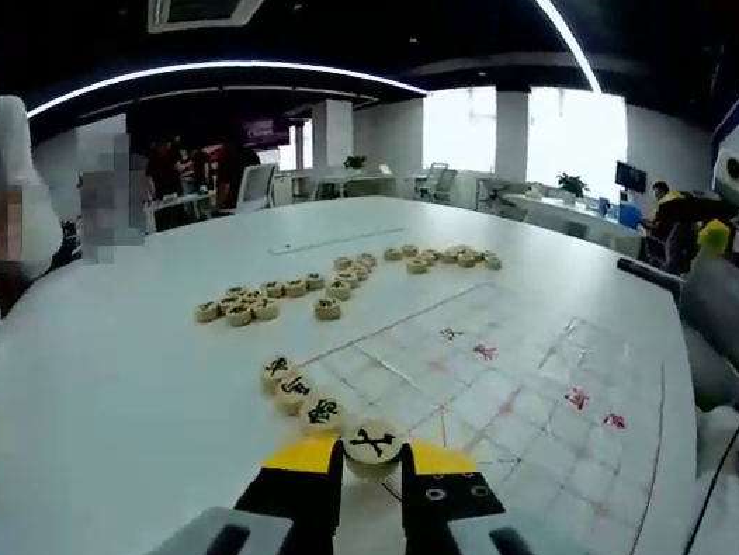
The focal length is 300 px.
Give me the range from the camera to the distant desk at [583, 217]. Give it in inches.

It's 66.3in away.

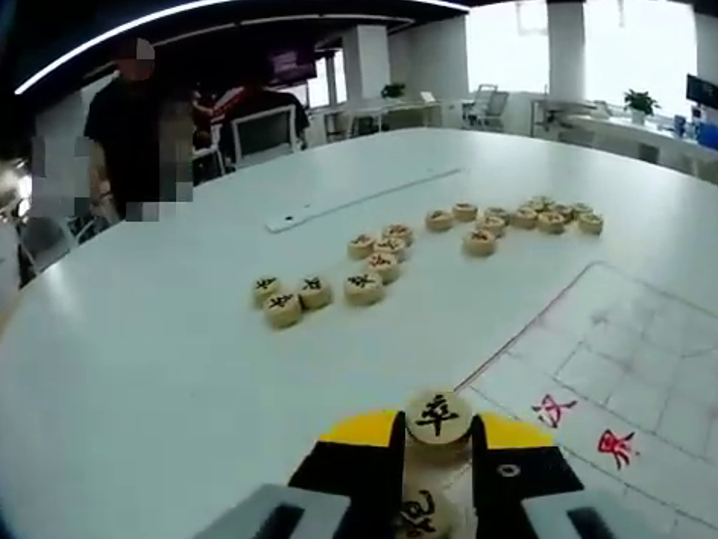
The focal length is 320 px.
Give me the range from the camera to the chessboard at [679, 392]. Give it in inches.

It's 3.6in away.

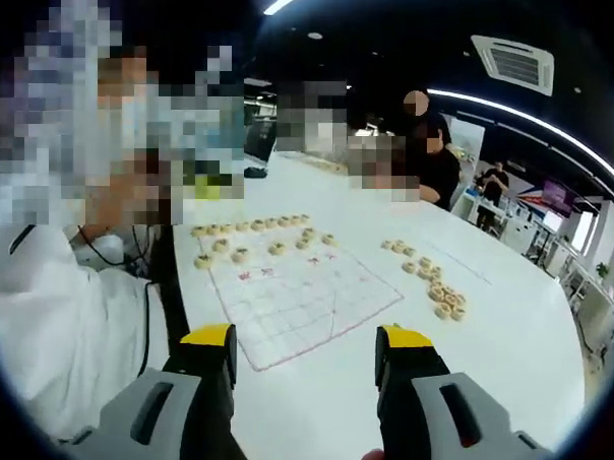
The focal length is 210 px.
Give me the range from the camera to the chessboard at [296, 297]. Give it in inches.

It's 10.8in away.

